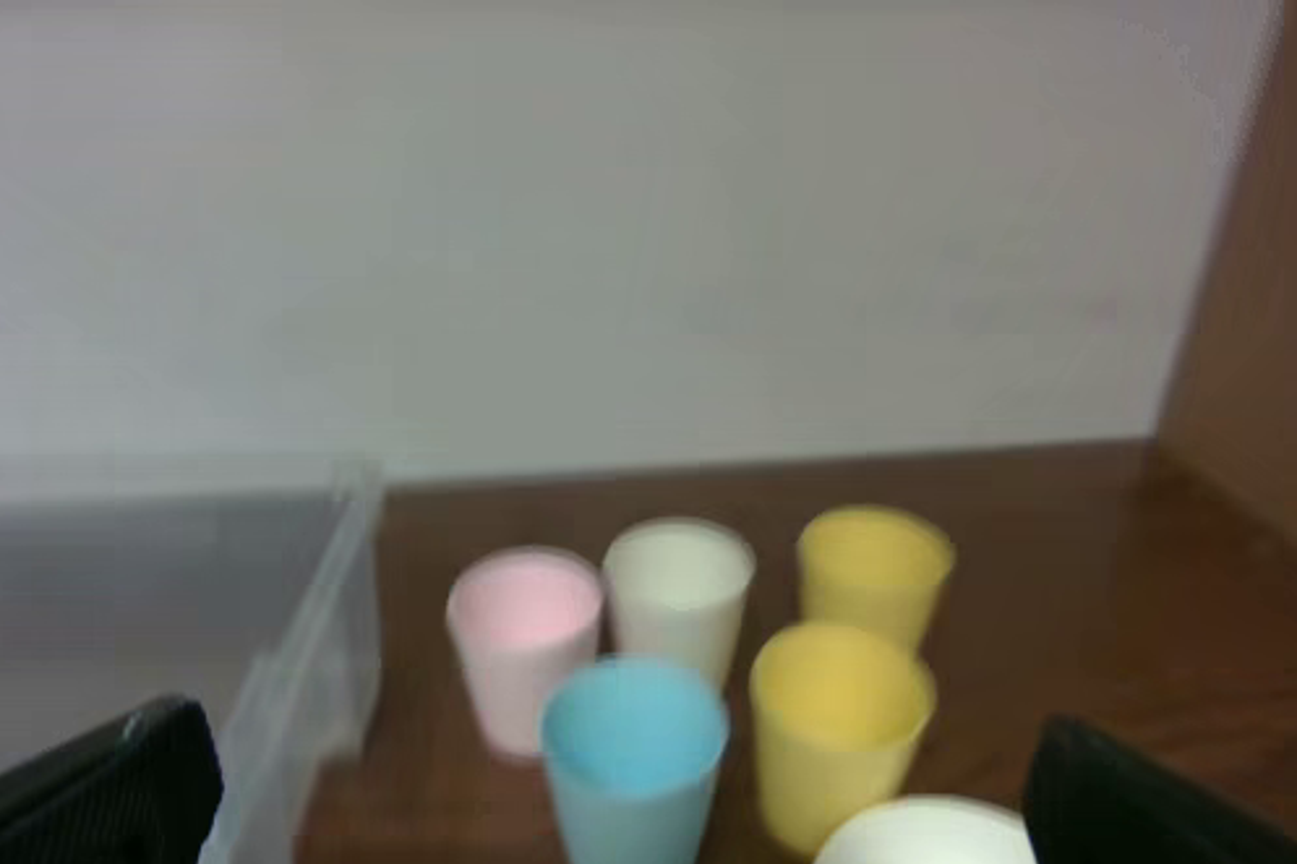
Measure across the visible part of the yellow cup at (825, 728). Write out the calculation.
Physical size ≈ 10.5 cm
Edge pixels: (775, 839), (869, 632)
Apparent size = √((869 - 775)² + (839 - 632)²) = 227 px
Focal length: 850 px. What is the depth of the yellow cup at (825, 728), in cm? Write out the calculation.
Distance from the camera = focal length × physical size / apparent size = 850 × 10.5 / 227 = 39.3 cm
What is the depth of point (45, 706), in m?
0.47
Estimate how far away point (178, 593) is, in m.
0.45
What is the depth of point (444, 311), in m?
0.62
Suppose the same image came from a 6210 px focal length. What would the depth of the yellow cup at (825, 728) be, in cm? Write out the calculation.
Distance from the camera = focal length × physical size / apparent size = 6210 × 10.5 / 227 = 287.2 cm
